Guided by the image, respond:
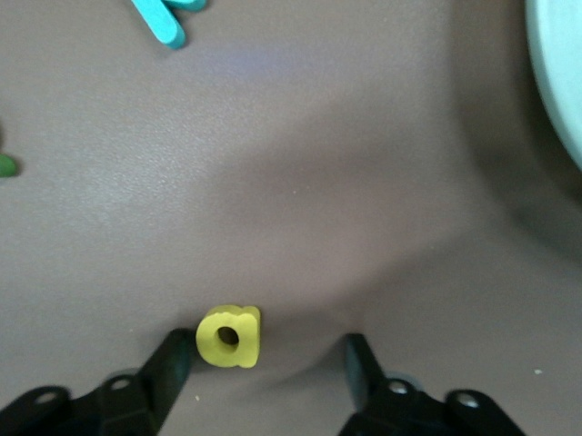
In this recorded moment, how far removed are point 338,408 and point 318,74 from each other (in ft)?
0.460

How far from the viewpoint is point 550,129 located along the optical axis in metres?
0.131

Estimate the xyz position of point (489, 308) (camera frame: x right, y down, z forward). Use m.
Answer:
(0.082, 0.037, 0.145)

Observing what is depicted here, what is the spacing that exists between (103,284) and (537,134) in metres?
0.182

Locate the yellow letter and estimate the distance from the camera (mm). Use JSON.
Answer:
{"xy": [229, 336], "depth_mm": 149}

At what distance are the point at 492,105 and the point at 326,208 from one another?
73 millimetres

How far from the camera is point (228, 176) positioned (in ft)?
0.453

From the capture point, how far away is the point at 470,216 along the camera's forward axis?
138 millimetres

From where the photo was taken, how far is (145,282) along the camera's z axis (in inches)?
5.75

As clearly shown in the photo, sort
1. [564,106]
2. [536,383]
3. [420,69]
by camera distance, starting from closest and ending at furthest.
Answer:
[564,106]
[420,69]
[536,383]

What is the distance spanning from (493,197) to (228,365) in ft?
0.412

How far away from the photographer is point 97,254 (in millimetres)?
144

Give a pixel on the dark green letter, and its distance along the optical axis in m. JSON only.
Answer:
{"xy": [5, 165], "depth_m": 0.134}

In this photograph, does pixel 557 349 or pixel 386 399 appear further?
pixel 557 349

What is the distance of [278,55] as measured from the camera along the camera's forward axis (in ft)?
0.427

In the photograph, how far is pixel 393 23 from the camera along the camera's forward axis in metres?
0.127

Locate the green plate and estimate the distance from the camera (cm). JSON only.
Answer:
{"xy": [559, 73], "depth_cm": 10.5}

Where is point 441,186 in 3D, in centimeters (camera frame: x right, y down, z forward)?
(5.8, -1.3, 13.7)

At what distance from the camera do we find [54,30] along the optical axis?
0.426 ft
